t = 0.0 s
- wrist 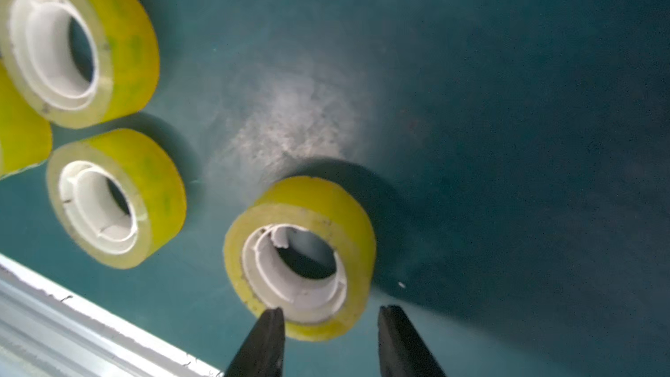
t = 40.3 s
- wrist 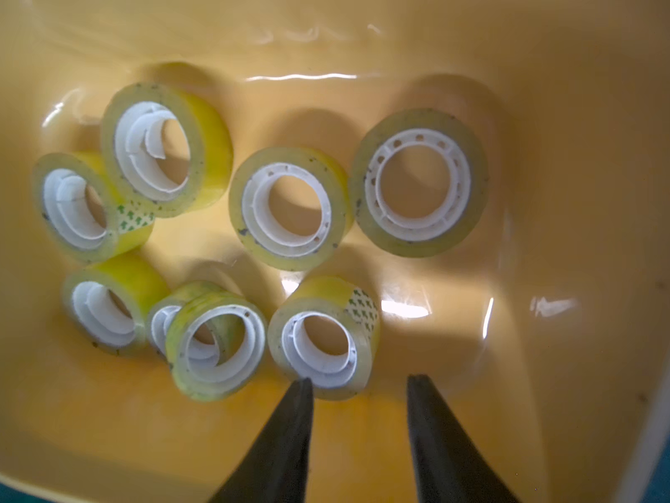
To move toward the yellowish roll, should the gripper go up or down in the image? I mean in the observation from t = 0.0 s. up
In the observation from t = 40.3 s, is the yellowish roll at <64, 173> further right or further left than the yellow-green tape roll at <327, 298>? left
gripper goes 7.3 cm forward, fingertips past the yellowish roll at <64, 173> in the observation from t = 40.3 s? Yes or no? yes
